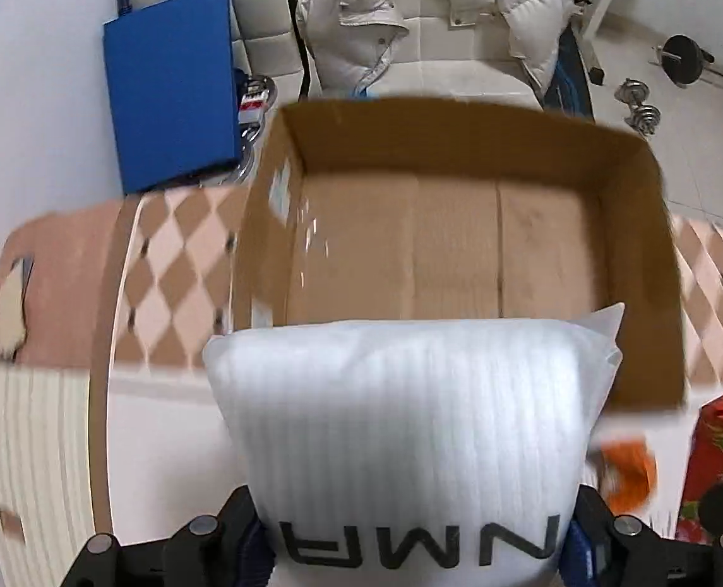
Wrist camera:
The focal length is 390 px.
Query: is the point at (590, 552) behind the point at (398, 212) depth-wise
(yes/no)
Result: No.
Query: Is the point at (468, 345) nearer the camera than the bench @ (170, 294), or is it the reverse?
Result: The point at (468, 345).
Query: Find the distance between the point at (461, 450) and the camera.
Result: Approximately 0.072m.
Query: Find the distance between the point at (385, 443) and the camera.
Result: Approximately 0.075m.
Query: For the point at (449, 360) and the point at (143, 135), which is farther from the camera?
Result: The point at (143, 135).
